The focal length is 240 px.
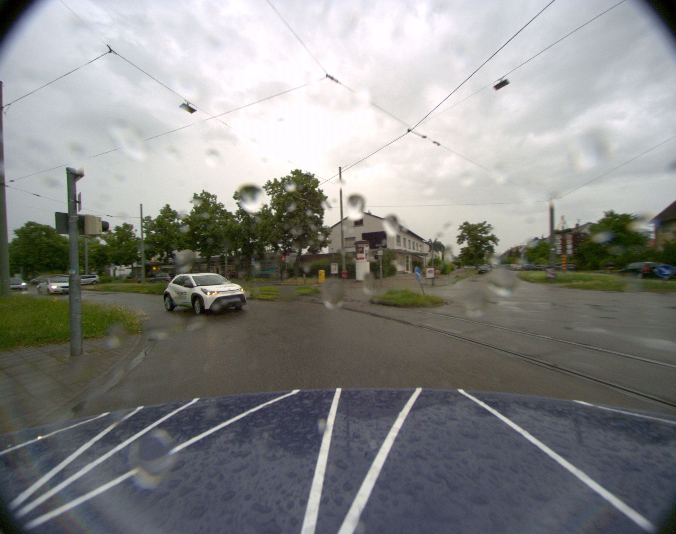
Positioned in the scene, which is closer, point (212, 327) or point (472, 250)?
point (212, 327)

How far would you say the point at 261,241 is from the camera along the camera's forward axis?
27762mm

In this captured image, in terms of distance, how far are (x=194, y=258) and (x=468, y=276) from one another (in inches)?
1854

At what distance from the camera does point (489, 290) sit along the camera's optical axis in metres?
15.7

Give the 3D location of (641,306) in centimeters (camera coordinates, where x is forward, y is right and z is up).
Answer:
(829, 1055, -129)

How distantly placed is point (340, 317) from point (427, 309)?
128 inches

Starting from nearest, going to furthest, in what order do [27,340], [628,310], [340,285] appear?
[27,340] → [628,310] → [340,285]

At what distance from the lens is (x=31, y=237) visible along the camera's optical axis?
5074cm

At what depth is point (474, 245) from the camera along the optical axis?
55.8m

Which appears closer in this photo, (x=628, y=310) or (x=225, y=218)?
(x=628, y=310)

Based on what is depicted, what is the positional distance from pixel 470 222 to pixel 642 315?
59.1 meters

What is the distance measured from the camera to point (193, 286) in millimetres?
8653

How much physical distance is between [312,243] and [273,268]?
44.7 feet

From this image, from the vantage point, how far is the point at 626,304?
8.86 meters

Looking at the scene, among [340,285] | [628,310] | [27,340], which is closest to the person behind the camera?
[27,340]

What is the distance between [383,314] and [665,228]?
163 feet

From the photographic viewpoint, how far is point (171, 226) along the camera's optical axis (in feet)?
134

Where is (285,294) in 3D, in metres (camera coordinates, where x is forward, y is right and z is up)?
(14.40, -3.24, -1.51)

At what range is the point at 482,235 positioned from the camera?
5762cm

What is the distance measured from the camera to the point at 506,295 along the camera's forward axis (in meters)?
12.6

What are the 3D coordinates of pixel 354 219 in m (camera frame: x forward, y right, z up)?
(33.82, 2.22, 7.11)

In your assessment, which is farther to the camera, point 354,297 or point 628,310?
point 354,297

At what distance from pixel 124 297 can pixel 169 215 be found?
97.1 ft
